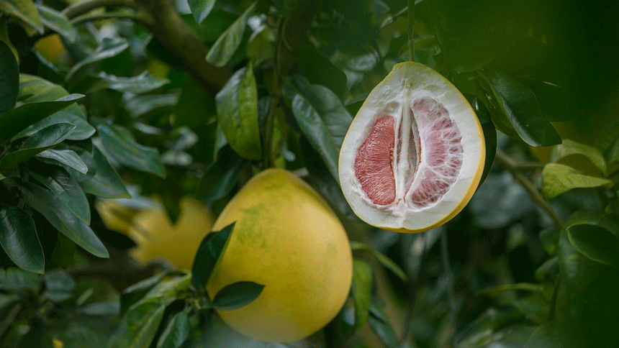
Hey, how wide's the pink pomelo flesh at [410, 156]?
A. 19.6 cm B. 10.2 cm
B.

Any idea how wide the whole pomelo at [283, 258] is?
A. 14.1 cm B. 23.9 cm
A.

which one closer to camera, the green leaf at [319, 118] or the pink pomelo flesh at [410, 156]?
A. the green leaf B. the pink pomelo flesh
B.

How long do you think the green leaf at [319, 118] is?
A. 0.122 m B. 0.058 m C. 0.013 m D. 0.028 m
A.

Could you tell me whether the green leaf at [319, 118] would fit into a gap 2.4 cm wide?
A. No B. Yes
A.

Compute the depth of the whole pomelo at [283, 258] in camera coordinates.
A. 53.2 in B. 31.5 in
B.

